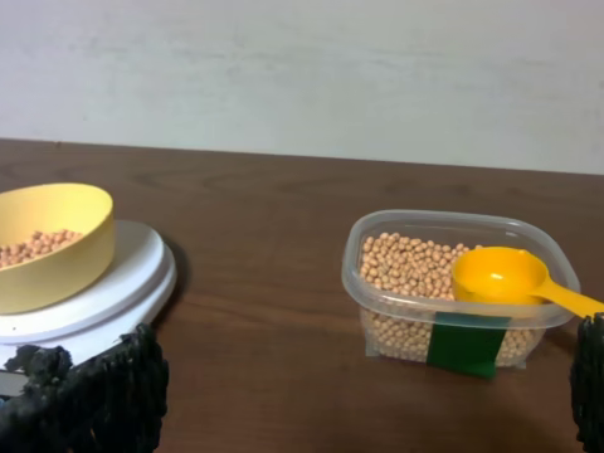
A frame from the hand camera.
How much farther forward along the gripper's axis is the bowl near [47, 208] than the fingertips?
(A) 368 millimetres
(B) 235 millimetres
(B) 235 millimetres

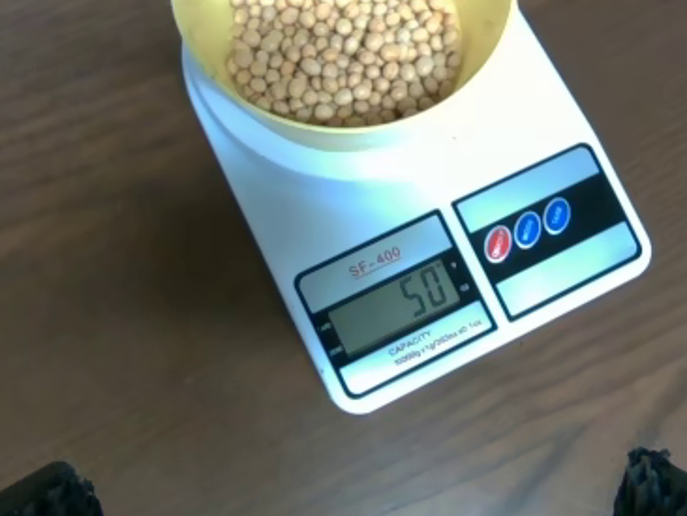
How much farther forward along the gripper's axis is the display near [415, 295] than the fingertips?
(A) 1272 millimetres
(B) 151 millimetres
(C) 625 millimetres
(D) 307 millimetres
(B) 151 millimetres

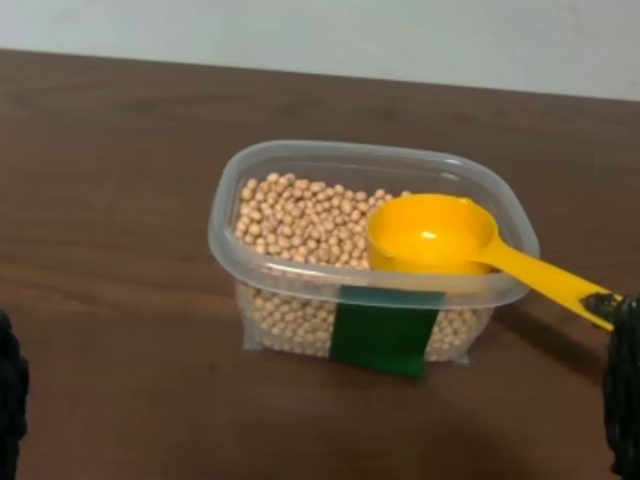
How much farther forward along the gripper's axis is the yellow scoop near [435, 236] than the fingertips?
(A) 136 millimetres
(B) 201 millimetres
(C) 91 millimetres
(B) 201 millimetres

